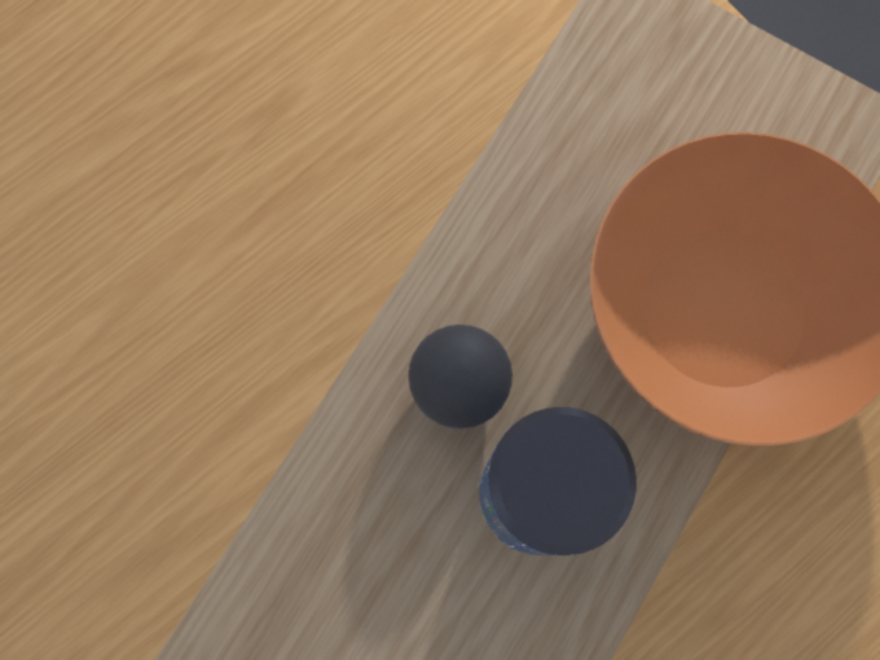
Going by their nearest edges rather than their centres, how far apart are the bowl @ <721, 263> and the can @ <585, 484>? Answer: about 3.5 cm
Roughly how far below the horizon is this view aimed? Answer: about 78°
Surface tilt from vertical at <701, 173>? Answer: about 36°
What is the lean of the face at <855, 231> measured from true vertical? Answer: about 31°
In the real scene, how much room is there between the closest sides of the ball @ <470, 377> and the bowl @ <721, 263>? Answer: about 5.0 cm
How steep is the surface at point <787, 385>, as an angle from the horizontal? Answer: about 38°
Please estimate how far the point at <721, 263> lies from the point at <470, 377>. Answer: about 17.5 cm
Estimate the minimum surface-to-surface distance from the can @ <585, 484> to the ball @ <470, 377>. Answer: about 1.5 cm
